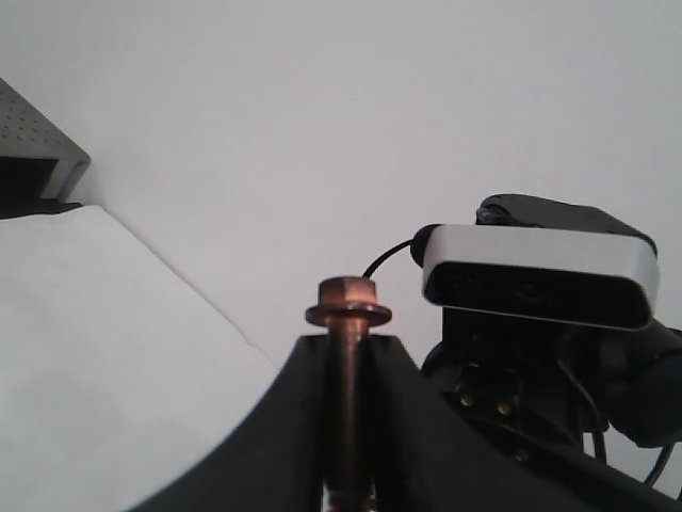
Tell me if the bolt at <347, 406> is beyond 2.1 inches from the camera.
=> Yes
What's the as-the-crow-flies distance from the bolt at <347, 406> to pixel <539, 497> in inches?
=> 1.8
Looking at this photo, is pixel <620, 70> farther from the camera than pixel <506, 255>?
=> Yes
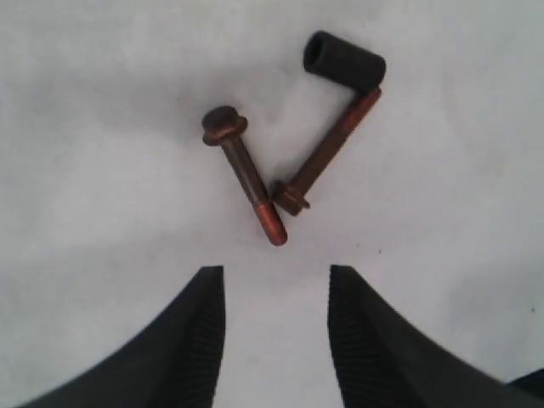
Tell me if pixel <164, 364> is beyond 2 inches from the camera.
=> Yes
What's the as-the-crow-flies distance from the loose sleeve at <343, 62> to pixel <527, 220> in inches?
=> 7.3
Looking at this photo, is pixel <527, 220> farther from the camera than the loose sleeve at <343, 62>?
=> Yes
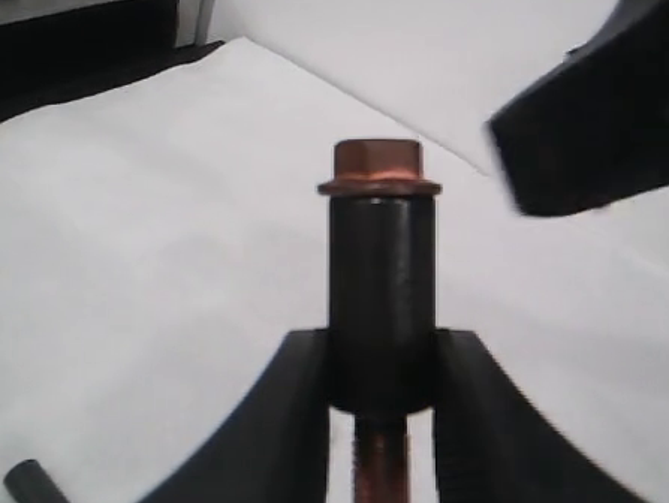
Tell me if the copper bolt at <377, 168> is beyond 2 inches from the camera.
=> Yes
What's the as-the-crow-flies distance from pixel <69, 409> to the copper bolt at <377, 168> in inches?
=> 13.3
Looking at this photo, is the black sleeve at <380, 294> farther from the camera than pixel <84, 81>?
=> No
